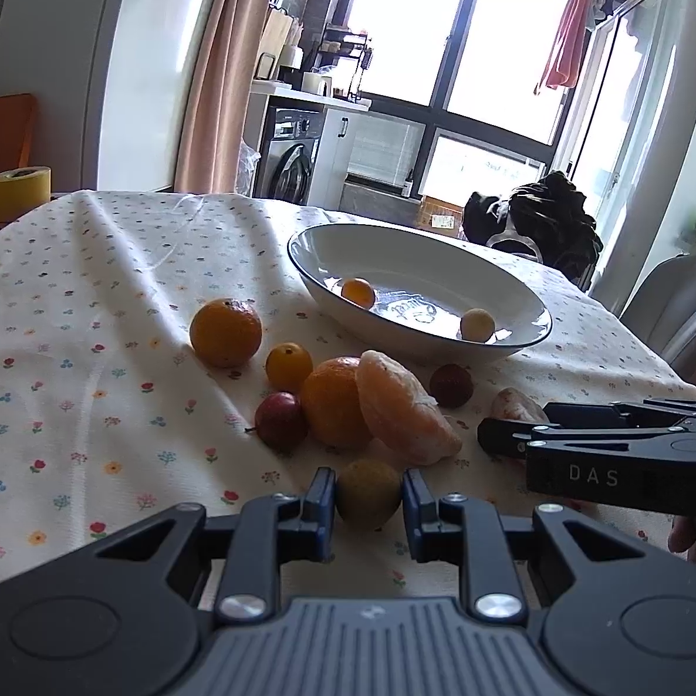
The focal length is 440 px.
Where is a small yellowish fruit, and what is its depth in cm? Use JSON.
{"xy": [367, 493], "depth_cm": 13.2}
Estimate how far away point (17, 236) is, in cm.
28.7
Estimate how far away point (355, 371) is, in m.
0.183
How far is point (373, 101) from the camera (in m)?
2.486
